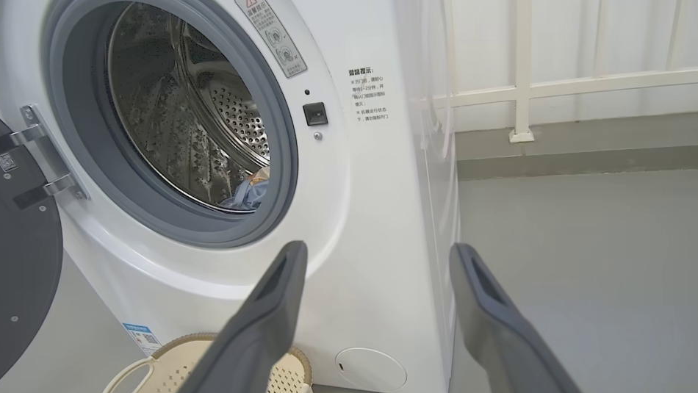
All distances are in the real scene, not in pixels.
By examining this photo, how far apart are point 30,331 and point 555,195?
1072mm

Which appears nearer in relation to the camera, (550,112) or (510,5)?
(510,5)

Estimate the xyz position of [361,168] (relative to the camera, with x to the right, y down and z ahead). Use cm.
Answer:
(1.3, -2.7, 34.8)

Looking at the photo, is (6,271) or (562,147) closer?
(6,271)

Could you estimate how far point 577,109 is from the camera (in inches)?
42.04

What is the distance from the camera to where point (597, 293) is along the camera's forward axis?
2.038 ft

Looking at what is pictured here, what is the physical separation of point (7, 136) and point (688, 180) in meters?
1.323

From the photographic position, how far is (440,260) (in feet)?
1.411

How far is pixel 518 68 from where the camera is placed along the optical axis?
0.977 m

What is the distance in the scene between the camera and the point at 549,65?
99.3cm

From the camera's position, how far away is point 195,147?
2.274ft

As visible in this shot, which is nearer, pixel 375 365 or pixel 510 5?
pixel 375 365

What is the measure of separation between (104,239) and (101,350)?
1.327 feet

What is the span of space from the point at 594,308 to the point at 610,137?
597 mm

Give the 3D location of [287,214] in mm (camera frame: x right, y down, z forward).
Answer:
(-72, 22, 434)

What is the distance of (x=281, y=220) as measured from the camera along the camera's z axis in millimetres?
442

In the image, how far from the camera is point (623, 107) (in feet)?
3.370

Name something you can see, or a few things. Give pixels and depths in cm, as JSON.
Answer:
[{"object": "washing machine door", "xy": [22, 275], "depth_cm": 46.4}]
